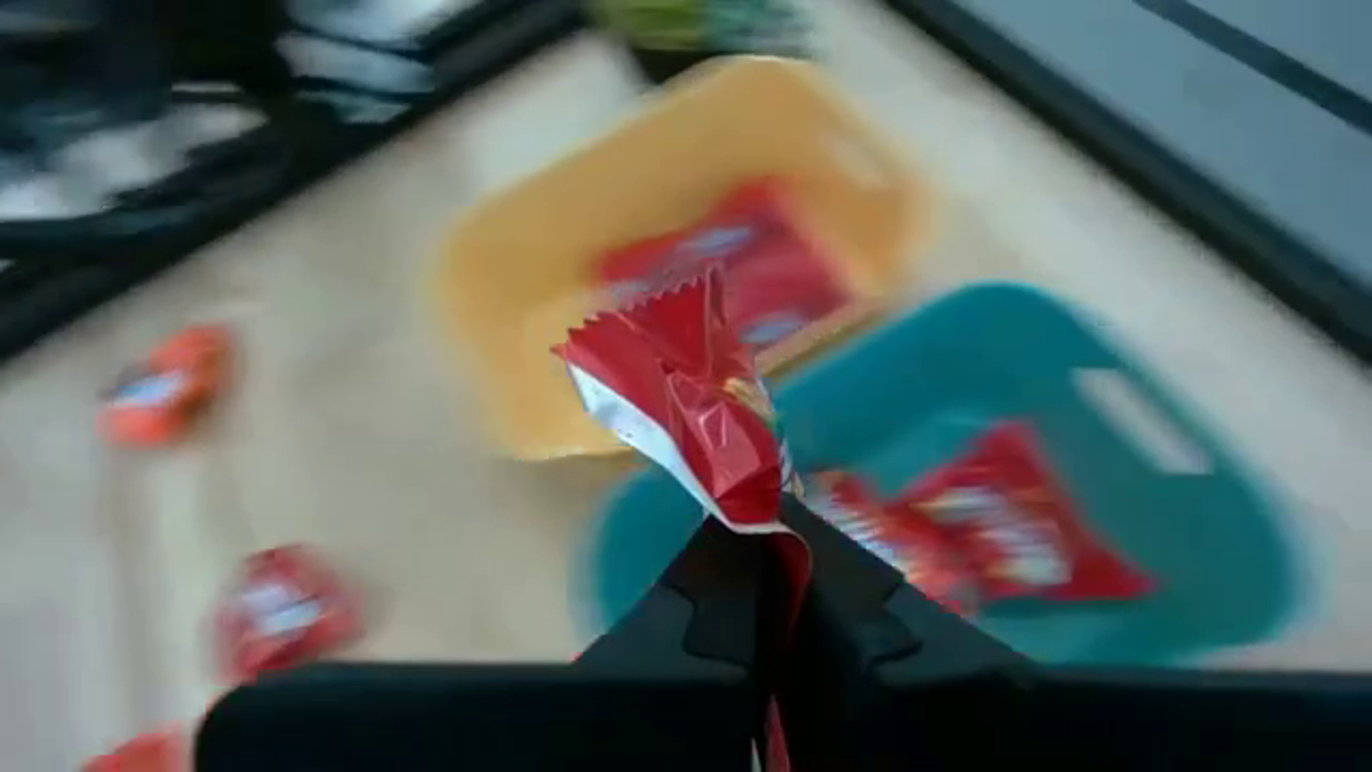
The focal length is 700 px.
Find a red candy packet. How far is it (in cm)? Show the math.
Pixel: (993, 500)
Edges: (978, 580), (1072, 505)
Span in pixels = sqrt((1072 - 978)^2 + (580 - 505)^2) = 120 px
Physical span: about 4.8 cm
Depth = focal length * physical span / span in pixels = 700 * 4.8 / 120 = 28.0 cm
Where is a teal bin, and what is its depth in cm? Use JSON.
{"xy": [993, 357], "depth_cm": 28.0}
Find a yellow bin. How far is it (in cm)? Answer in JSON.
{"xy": [751, 119], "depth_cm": 35.2}
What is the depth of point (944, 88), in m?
0.402
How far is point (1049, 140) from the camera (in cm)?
37.2
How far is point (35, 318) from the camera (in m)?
0.453
